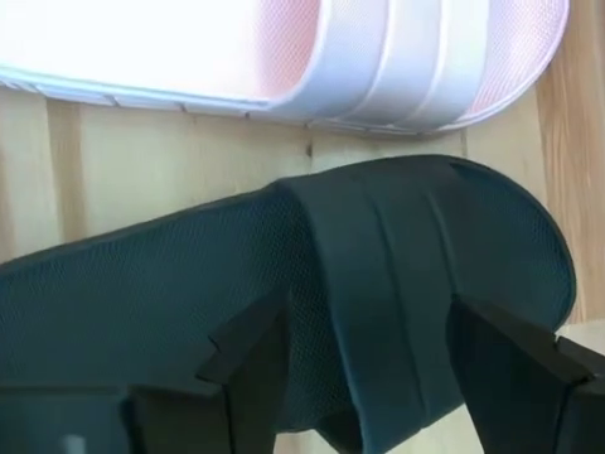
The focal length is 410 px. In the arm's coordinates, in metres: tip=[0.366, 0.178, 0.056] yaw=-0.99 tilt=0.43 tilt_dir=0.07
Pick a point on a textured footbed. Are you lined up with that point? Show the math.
Textured footbed: at (92, 313)
Where the gripper would land: (354, 292)
Error right in the image ≈ -0.083 m
Error up in the image ≈ -0.009 m
Image right, in the arm's axes = (cos(yaw), sin(yaw)) = (cos(-0.99), sin(-0.99)) = (0.549, -0.836)
Image up, in the arm's axes = (-sin(yaw), cos(yaw)) = (0.836, 0.549)
Move = error right × image right + error up × image up = -0.083 × (0.549, -0.836) + (-0.009) × (0.836, 0.549) = (-0.053, 0.064) m
Goal = tip + move = (0.366, 0.178) + (-0.053, 0.064) = (0.313, 0.242) m
Length of the move = √((-0.053)² + 0.064²) = 0.083 m
Lined up (within 0.02 m)? 0.083 ≥ 0.02, so no
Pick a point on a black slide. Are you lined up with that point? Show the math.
Black slide: at (377, 235)
Where the gripper would land: (354, 292)
Error right in the image ≈ 0.009 m
Error up in the image ≈ 0.017 m
Image right, in the arm's axes = (cos(yaw), sin(yaw)) = (cos(-0.99), sin(-0.99)) = (0.549, -0.836)
Image up, in the arm's axes = (-sin(yaw), cos(yaw)) = (0.836, 0.549)
Move = error right × image right + error up × image up = 0.009 × (0.549, -0.836) + 0.017 × (0.836, 0.549) = (0.019, 0.002) m
Goal = tip + move = (0.366, 0.178) + (0.019, 0.002) = (0.385, 0.180) m
Length of the move = √(0.019² + 0.002²) = 0.019 m
Lined up (within 0.02 m)? 0.019 < 0.02, so yes
